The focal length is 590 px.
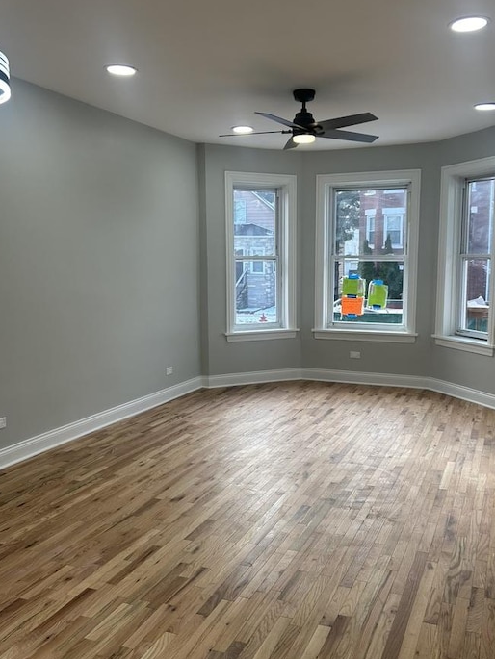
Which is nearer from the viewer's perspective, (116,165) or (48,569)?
(48,569)

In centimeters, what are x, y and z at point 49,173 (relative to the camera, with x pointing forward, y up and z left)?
(447, 118, 149)

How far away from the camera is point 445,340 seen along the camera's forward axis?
6.29 meters

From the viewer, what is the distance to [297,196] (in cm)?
685

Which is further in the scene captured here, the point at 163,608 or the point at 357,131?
the point at 357,131

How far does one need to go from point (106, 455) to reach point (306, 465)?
152 centimetres

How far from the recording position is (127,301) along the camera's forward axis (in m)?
5.45

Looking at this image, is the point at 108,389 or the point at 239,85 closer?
the point at 239,85

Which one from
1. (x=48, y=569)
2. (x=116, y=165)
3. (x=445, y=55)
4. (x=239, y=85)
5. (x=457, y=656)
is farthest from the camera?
(x=116, y=165)

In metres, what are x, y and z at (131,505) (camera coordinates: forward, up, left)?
(3.61, -1.07, 0.70)

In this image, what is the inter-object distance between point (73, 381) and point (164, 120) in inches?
96.9

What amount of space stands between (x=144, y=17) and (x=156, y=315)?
10.7 ft

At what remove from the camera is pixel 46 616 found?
2528 millimetres

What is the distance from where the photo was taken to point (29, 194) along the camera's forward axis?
430 centimetres

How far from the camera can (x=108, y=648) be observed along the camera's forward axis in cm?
230

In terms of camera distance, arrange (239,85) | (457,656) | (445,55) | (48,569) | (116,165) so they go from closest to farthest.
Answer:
(457,656) → (48,569) → (445,55) → (239,85) → (116,165)

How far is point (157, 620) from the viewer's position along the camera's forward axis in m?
2.47

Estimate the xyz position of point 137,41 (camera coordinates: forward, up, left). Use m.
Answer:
(3.35, 1.64, 0.63)

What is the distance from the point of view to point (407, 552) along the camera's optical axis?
9.81 feet

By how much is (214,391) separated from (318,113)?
318cm

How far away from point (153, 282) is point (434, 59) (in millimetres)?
3311

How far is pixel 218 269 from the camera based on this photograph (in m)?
6.62

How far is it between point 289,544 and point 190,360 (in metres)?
3.65
